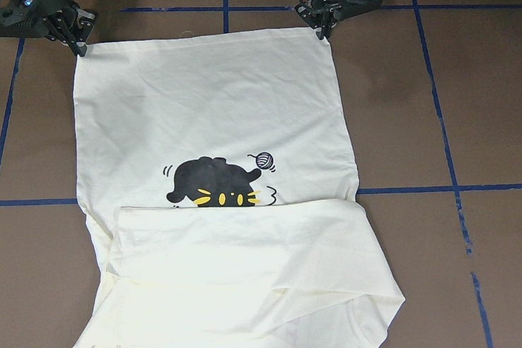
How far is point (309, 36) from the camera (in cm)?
97.4
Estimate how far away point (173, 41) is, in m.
0.955
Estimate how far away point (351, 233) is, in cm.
78.5
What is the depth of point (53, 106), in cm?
88.8
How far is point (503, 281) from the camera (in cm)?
79.2
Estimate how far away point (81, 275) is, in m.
0.770
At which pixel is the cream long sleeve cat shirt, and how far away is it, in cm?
(233, 239), 79.8 cm
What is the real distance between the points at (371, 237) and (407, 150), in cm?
19.1
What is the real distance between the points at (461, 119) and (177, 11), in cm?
60.0
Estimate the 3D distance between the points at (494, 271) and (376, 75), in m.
0.407
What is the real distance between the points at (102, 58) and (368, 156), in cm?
52.0
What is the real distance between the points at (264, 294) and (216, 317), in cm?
8.3
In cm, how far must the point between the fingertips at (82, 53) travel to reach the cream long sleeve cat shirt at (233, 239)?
42.3
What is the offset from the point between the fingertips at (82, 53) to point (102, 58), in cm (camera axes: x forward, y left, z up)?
3.2, -2.4, -0.5
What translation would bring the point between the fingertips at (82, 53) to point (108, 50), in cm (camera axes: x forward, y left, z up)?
4.5, -3.2, 1.3
